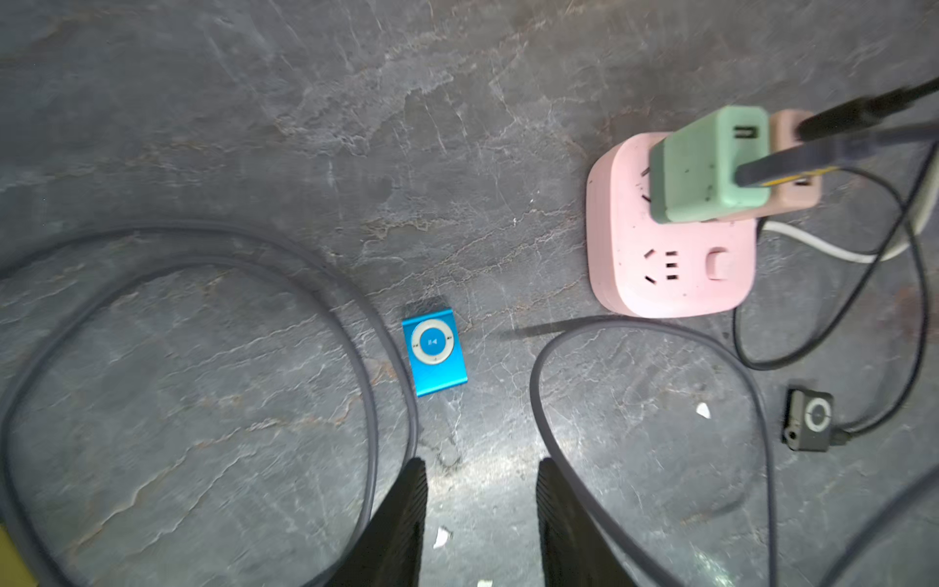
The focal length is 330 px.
Question: In image coordinates where y increases downward, which object has the smaller y value: the green adapter or the pink power strip?
A. the green adapter
B. the pink power strip
Answer: A.

Question: Scanning this photo from bottom to top, which of the pink power strip or the green adapter do you reach last?
A. the green adapter
B. the pink power strip
Answer: A.

